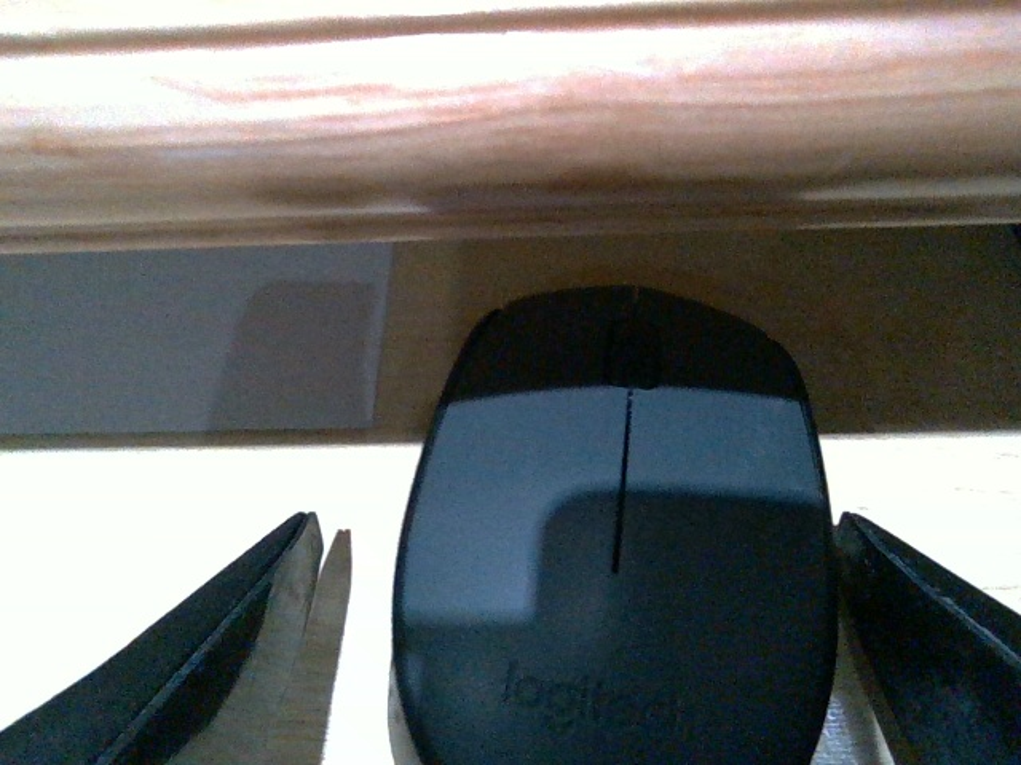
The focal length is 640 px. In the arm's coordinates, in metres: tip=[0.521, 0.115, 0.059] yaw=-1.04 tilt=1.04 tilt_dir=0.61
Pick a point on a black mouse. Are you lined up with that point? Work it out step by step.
Black mouse: pixel (614, 528)
Spot straight below the gripper: (560, 532)
Offset right in the image ~ 0.007 m
Offset up in the image ~ -0.003 m
Image right, in the arm's axes = (cos(yaw), sin(yaw)) = (cos(-1.04), sin(-1.04)) = (0.506, -0.862)
Image up, in the arm's axes = (-sin(yaw), cos(yaw)) = (0.862, 0.506)
Move = offset right * image right + offset up * image up = 0.007 * (0.506, -0.862) + (-0.003) * (0.862, 0.506) = (0.001, -0.008) m
Target = tip + move = (0.521, 0.115) + (0.001, -0.008) = (0.522, 0.107) m
Length of the move = sqrt(0.001**2 + (-0.008)**2) = 0.008 m
Lined up (within 0.02 m)? 0.008 < 0.02, so yes
